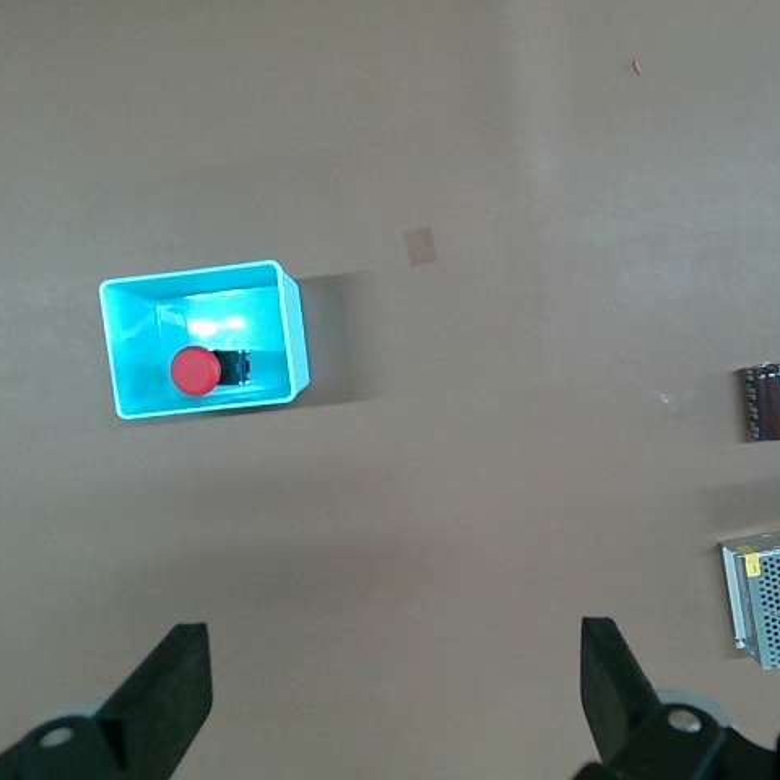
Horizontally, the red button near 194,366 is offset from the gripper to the left.
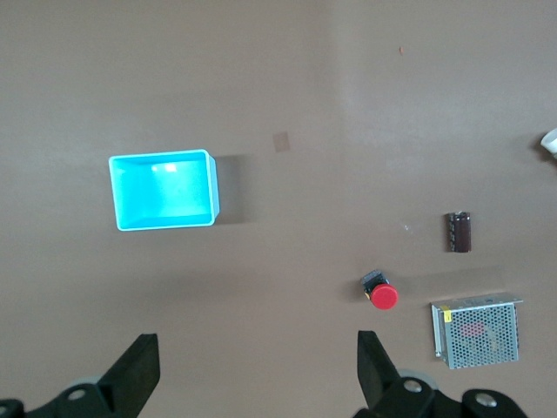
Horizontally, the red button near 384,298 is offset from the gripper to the right.
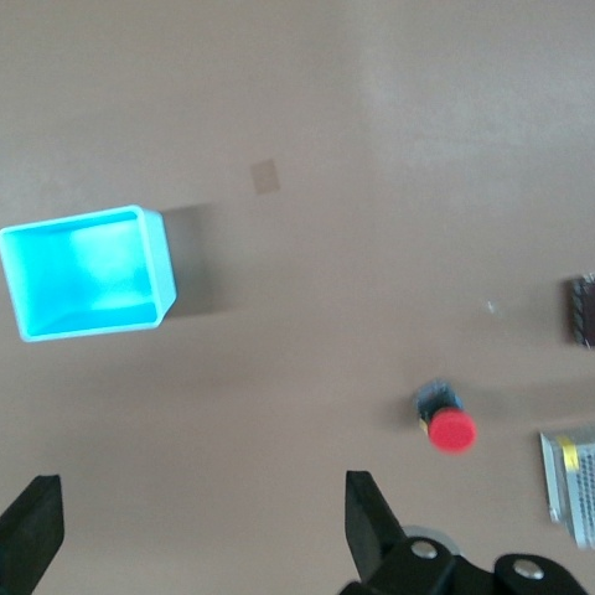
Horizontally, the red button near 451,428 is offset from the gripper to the right.
